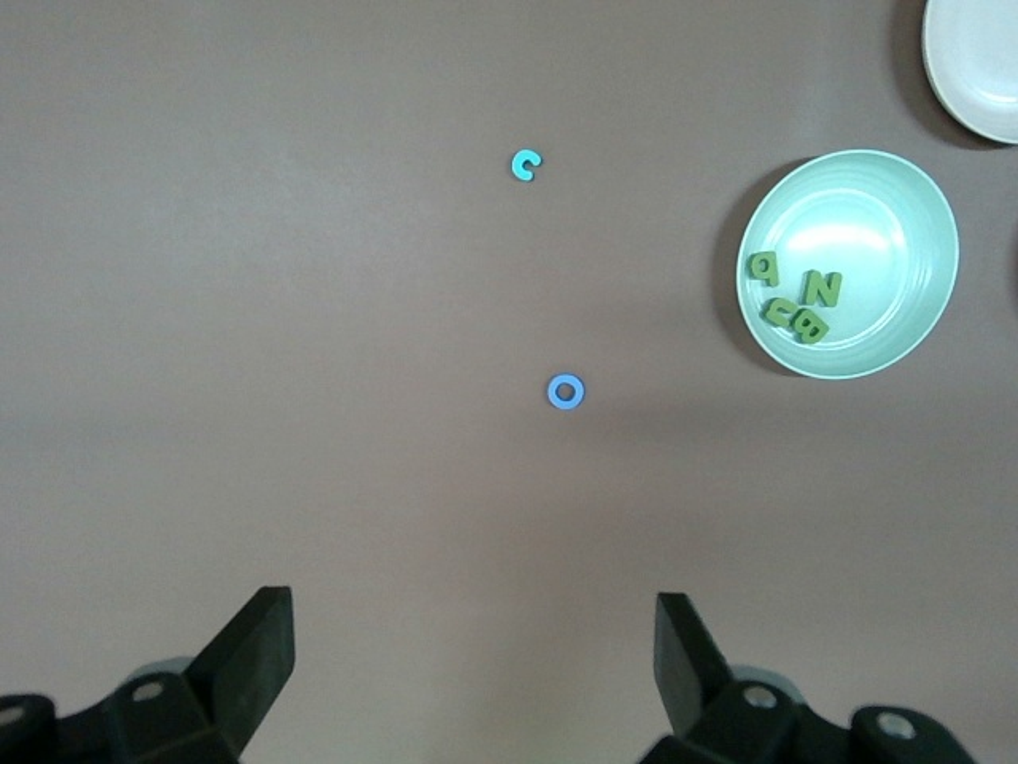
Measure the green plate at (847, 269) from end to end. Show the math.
Actual size: about 19.6 cm
Edges: (847, 152), (847, 378)
Size in pixels = 378 - 152 = 226 px
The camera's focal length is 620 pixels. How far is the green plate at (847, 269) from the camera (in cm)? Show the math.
Depth = focal length * actual size / size in pixels = 620 * 19.6 / 226 = 53.8 cm
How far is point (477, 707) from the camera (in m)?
0.643
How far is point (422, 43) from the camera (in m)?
0.513
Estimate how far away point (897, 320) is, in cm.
56.0
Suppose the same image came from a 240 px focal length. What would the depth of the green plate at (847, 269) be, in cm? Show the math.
Depth = focal length * actual size / size in pixels = 240 * 19.6 / 226 = 20.8 cm
